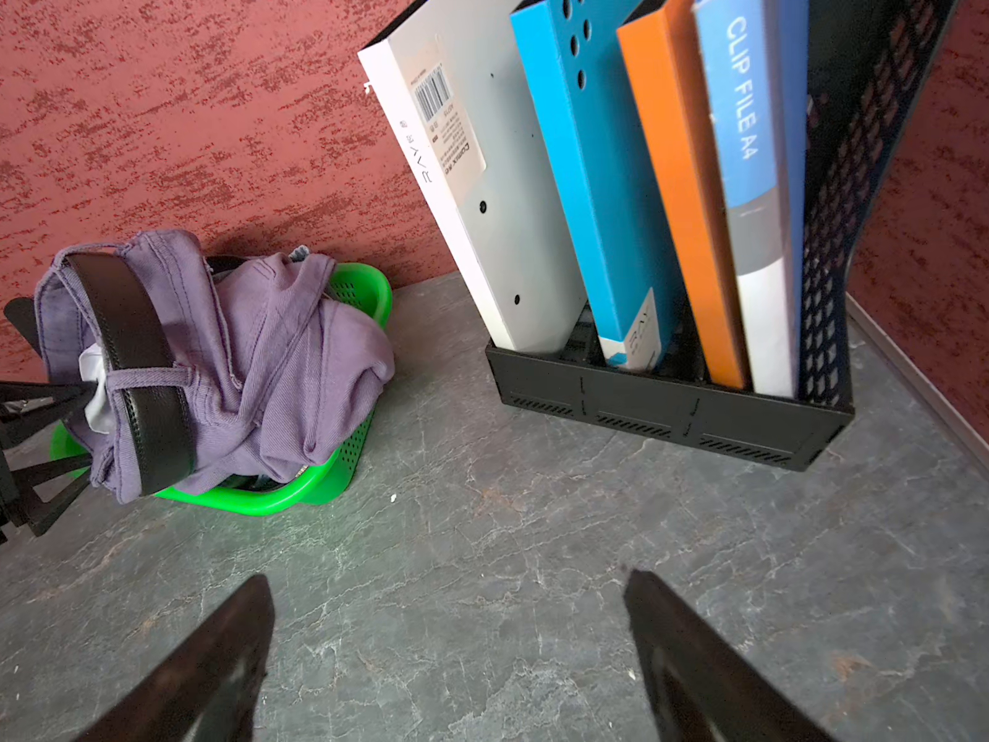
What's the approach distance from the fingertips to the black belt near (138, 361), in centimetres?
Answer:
19.6 cm
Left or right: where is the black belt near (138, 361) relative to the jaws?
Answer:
left
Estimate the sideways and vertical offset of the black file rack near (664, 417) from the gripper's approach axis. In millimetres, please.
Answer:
right 176 mm / down 99 mm
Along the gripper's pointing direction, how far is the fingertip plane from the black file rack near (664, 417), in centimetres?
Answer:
22.7 cm
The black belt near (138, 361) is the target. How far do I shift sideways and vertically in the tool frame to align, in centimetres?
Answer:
left 21.7 cm / down 3.8 cm
